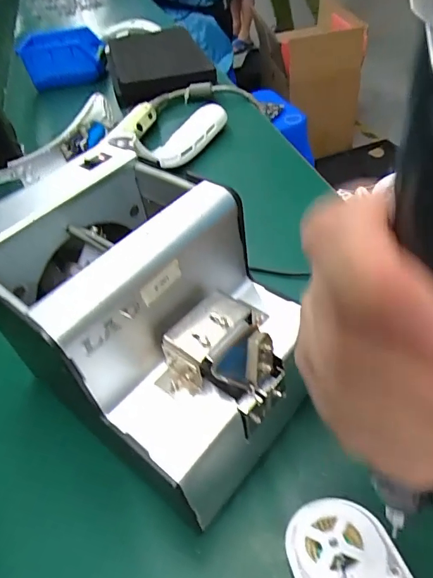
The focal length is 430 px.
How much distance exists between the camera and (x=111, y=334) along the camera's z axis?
204mm

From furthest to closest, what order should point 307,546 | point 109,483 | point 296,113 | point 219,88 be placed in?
point 296,113, point 219,88, point 109,483, point 307,546

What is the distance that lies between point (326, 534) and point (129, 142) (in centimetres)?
40.5

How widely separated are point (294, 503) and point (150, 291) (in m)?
0.161

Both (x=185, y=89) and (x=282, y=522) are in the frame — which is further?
(x=185, y=89)

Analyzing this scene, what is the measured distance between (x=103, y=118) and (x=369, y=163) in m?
1.511

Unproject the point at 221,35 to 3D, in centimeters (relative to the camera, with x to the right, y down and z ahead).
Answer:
(1.9, -88.5, 149.4)

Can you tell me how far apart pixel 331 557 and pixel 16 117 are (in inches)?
34.46

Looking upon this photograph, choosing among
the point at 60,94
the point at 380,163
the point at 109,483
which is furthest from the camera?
the point at 380,163

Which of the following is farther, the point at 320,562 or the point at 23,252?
the point at 23,252

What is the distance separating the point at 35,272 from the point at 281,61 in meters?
1.884

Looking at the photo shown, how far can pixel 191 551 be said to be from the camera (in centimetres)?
24.8

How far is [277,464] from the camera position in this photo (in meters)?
0.274

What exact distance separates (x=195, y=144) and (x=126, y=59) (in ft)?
1.275

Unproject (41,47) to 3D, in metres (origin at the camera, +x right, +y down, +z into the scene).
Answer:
(-0.313, -0.431, 0.766)

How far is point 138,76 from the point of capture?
80.6cm

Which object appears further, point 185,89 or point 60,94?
point 60,94

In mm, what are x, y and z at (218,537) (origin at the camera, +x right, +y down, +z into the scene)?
(1, 146, 252)

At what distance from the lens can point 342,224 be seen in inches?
4.59

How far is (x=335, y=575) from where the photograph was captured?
0.656 feet

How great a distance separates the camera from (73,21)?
1.179 m

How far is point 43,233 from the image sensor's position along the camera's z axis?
0.249 metres

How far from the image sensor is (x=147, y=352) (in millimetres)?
229
